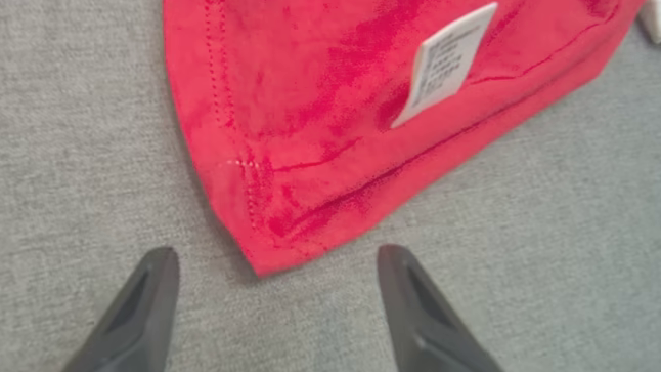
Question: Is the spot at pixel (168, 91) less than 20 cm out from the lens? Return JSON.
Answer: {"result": true}

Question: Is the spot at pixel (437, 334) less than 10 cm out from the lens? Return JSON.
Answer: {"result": true}

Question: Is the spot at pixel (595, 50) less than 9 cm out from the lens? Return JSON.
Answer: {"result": false}

